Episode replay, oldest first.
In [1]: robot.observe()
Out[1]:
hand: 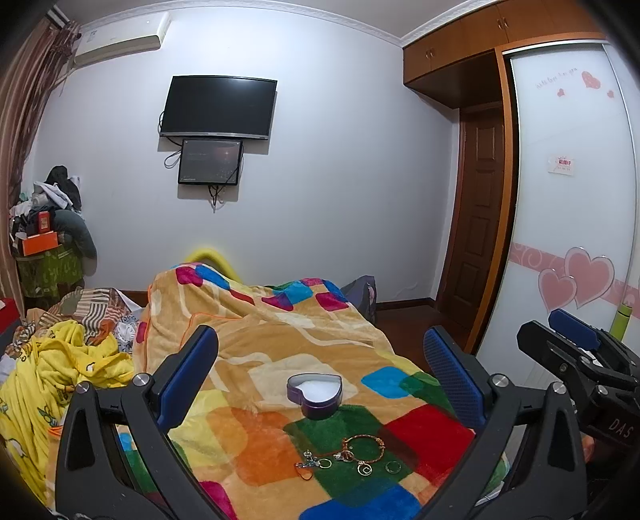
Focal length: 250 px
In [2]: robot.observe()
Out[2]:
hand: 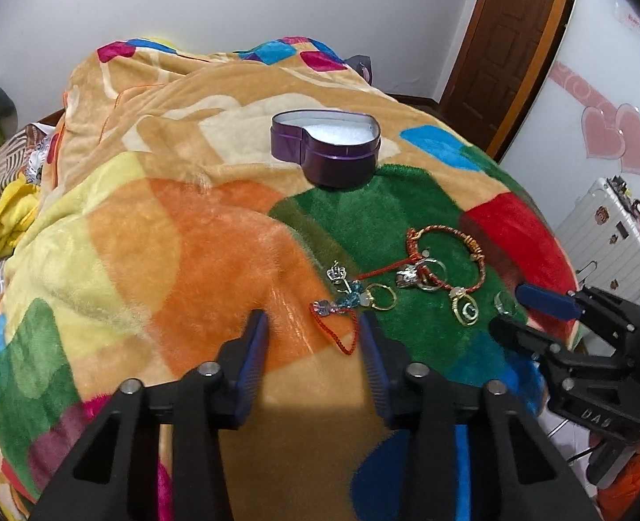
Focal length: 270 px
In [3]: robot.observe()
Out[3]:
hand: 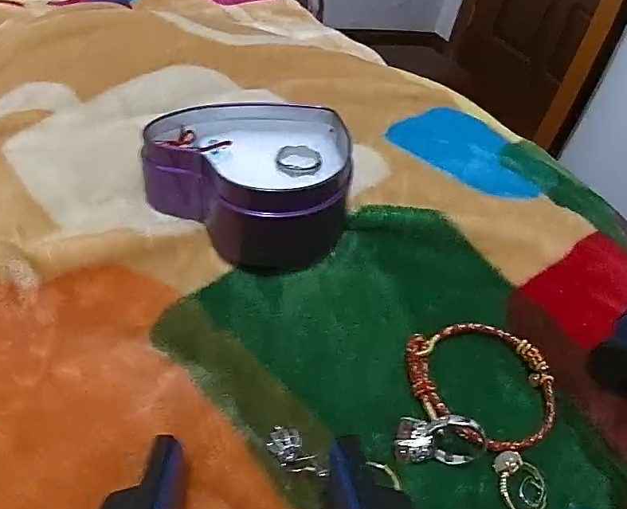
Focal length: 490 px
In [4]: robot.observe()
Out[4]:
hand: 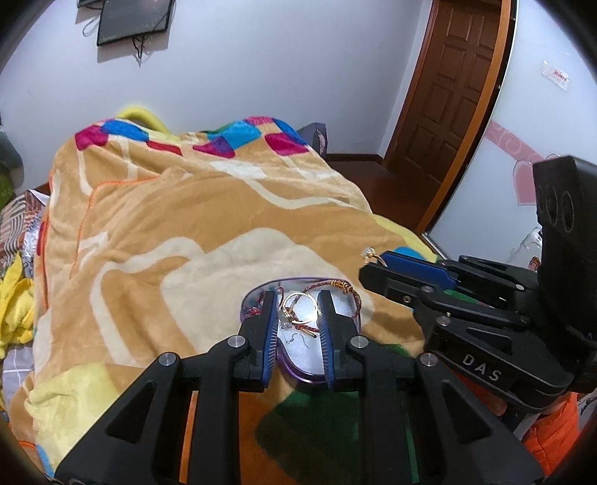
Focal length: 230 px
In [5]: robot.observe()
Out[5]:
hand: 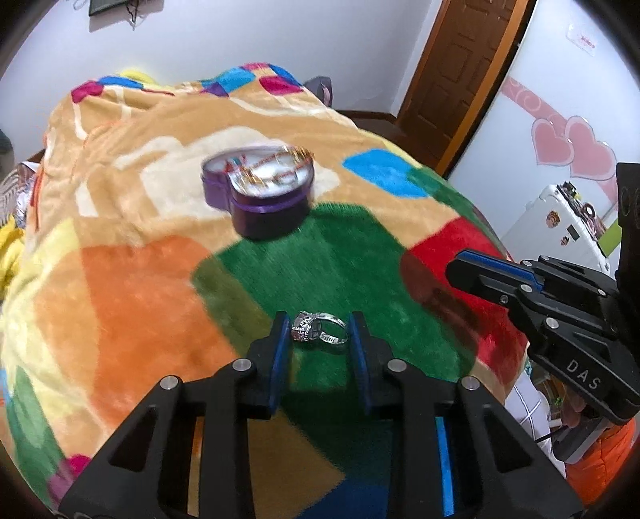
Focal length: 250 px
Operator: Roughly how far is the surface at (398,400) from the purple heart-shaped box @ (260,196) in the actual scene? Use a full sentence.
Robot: The distance from the surface at (398,400) to the purple heart-shaped box @ (260,196) is 0.14 meters.
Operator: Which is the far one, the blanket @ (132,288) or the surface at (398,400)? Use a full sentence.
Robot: Of the blanket @ (132,288) and the surface at (398,400), the one sitting further away is the blanket @ (132,288).
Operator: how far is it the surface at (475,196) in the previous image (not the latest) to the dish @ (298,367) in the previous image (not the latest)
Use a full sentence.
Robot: The direct distance between the surface at (475,196) in the previous image (not the latest) and the dish @ (298,367) in the previous image (not the latest) works out to 1.17 meters.
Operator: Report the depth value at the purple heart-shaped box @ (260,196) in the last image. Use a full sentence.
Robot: The purple heart-shaped box @ (260,196) in the last image has a depth from the camera of 0.15 meters.
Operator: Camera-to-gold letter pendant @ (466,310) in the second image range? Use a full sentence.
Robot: The depth of the gold letter pendant @ (466,310) in the second image is 0.15 meters.
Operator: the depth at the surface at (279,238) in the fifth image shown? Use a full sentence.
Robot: The camera is separated from the surface at (279,238) in the fifth image shown by 0.18 meters.
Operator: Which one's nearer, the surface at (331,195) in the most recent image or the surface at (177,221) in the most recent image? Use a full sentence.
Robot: Comparing the surface at (331,195) in the most recent image with the surface at (177,221) in the most recent image, the nearer to the camera is the surface at (177,221) in the most recent image.
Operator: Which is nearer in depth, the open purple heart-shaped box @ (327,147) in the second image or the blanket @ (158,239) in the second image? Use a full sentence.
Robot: Between the blanket @ (158,239) in the second image and the open purple heart-shaped box @ (327,147) in the second image, the nearer to the camera turns out to be the blanket.
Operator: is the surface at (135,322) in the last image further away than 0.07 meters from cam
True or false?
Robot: True.
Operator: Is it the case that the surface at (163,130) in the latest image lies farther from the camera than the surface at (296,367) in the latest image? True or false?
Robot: True.
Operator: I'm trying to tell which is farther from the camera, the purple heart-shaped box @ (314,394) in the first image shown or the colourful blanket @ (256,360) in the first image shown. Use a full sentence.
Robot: Of the two, the purple heart-shaped box @ (314,394) in the first image shown and the colourful blanket @ (256,360) in the first image shown, the farther is the colourful blanket.
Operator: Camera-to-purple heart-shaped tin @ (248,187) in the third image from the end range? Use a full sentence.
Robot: The camera is separated from the purple heart-shaped tin @ (248,187) in the third image from the end by 0.18 meters.
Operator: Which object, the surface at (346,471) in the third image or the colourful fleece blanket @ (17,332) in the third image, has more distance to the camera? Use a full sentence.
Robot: Between the surface at (346,471) in the third image and the colourful fleece blanket @ (17,332) in the third image, the more distant from the lens is the colourful fleece blanket @ (17,332) in the third image.
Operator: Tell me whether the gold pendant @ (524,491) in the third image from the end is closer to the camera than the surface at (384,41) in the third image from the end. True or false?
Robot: True.
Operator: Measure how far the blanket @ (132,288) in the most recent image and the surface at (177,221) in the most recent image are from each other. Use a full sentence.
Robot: In the real scene, the blanket @ (132,288) in the most recent image and the surface at (177,221) in the most recent image are separated by 0.08 meters, point to point.
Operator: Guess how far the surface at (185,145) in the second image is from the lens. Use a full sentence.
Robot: From the look of it, the surface at (185,145) in the second image is 0.22 meters from the camera.
